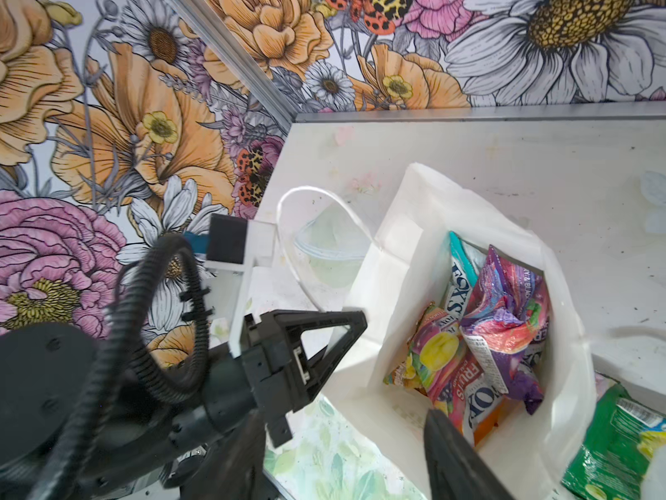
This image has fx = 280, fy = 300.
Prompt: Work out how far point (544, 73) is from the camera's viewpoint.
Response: Around 42.9 cm

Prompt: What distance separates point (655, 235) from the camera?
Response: Around 33.6 cm

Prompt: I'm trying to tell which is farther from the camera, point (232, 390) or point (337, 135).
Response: Point (337, 135)

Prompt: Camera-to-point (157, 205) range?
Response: Around 63.0 cm

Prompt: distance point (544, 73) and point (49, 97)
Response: Around 77.9 cm

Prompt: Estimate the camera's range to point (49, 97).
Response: Around 48.1 cm

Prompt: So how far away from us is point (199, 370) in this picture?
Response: Around 18.4 cm

